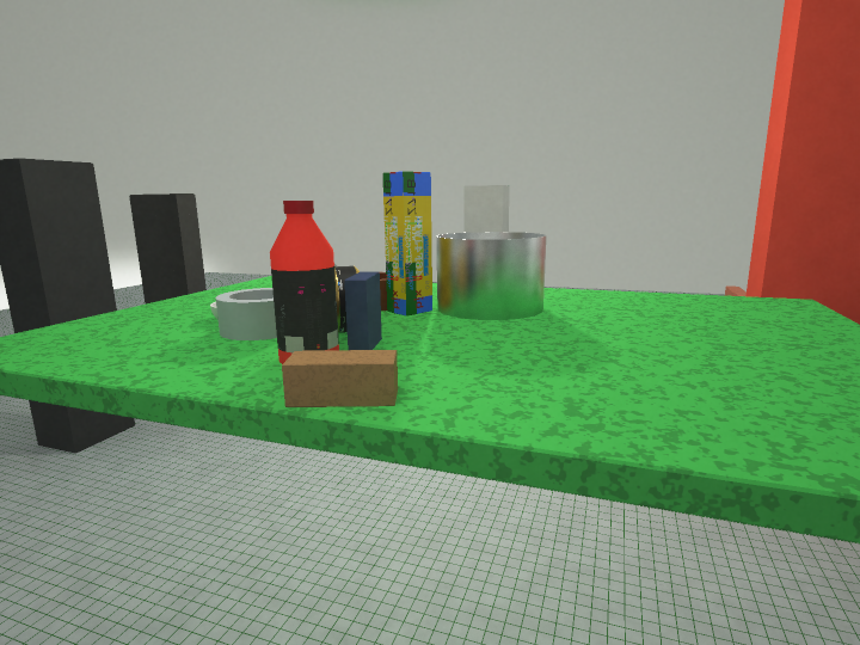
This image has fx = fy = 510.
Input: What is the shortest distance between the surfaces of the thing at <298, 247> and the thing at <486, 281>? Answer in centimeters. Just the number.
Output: 22
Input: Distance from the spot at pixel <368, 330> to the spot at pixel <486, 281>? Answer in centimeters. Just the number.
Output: 22
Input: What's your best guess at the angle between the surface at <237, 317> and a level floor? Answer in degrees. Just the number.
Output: 90
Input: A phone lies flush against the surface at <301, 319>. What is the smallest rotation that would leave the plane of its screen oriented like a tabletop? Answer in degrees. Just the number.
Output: 90
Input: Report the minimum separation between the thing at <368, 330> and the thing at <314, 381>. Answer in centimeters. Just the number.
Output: 11
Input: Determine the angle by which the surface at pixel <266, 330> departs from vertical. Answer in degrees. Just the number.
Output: 0
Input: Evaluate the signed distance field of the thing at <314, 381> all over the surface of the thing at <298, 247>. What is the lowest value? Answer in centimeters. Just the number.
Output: 7
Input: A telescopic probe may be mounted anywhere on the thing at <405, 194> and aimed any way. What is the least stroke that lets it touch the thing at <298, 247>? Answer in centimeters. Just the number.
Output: 19
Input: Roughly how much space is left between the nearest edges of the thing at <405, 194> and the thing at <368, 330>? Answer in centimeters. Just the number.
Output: 13
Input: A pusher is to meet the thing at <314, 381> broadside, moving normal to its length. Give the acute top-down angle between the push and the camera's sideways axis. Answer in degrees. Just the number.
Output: 90
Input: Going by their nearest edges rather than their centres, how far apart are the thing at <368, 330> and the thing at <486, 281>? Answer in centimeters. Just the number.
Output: 15
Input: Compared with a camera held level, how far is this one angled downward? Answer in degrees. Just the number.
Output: 13
